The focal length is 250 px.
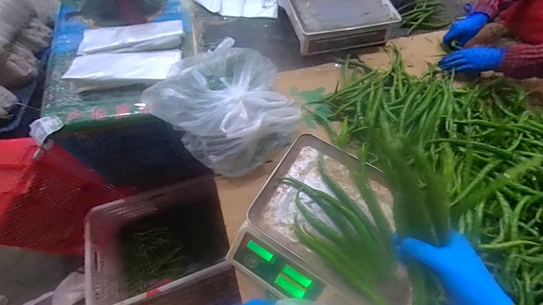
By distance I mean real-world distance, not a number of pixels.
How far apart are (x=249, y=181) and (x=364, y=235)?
0.941 ft

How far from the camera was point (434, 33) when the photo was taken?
887 millimetres

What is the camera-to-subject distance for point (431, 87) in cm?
66.6

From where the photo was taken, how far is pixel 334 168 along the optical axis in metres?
0.530

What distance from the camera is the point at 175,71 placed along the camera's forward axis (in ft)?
2.272

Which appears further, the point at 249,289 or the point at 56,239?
the point at 56,239

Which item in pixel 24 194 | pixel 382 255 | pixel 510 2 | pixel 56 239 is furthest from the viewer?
pixel 56 239

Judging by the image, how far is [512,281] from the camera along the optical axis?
0.478 m

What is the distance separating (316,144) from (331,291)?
0.951ft

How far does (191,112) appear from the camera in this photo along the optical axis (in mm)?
537

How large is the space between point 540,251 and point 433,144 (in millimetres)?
277

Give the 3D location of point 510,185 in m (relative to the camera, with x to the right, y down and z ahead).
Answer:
(0.533, 0.074, 0.553)

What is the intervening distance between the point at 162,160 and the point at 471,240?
1032mm

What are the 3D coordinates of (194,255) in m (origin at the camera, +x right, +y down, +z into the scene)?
(-0.417, 0.557, 1.342)

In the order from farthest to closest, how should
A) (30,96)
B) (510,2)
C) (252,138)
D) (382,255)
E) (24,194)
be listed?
(30,96) → (24,194) → (510,2) → (252,138) → (382,255)

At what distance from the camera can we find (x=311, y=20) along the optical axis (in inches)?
30.65

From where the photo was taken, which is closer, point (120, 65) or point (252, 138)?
point (252, 138)

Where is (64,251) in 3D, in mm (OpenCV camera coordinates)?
(-1100, 527, 1315)

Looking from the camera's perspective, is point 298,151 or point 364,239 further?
point 298,151

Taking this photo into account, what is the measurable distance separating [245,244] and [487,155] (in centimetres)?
57.7

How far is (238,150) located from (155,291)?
2.423 ft

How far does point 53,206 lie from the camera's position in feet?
3.869

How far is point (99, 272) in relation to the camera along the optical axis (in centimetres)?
111.7
